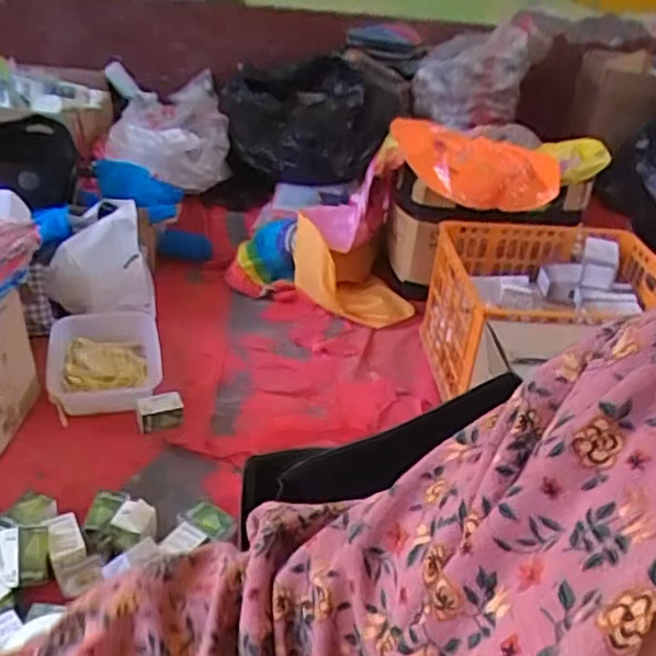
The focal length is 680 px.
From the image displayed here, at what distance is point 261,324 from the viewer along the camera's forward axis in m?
1.644

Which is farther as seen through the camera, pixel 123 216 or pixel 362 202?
pixel 362 202

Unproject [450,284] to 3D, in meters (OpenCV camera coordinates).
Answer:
(0.270, -0.096, 1.502)

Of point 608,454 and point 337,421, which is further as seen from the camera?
point 337,421

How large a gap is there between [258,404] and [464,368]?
415mm

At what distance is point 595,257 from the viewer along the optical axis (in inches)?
62.15

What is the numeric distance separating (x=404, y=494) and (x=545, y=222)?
146.7cm

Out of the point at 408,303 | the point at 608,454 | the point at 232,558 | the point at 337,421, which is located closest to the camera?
the point at 608,454

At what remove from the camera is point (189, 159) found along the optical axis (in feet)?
6.890

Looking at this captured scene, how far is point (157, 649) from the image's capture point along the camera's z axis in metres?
0.283

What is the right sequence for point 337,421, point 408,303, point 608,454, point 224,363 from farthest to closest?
point 408,303, point 224,363, point 337,421, point 608,454

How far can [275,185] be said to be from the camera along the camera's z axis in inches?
85.09

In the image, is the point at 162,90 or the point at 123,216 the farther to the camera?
the point at 162,90

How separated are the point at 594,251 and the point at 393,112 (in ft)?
4.550

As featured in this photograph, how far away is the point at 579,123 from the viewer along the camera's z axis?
2.697m

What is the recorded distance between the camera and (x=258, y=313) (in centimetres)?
167.5

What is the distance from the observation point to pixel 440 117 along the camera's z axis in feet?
8.764

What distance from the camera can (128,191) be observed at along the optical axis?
1787 millimetres

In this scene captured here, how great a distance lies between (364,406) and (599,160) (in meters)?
0.872

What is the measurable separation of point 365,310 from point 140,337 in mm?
546

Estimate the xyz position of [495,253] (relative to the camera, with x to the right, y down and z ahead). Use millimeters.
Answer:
(396, -175, 1611)

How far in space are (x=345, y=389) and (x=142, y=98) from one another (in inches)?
65.25

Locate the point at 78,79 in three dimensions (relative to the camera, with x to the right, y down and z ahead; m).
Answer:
(-0.784, -0.780, 2.121)
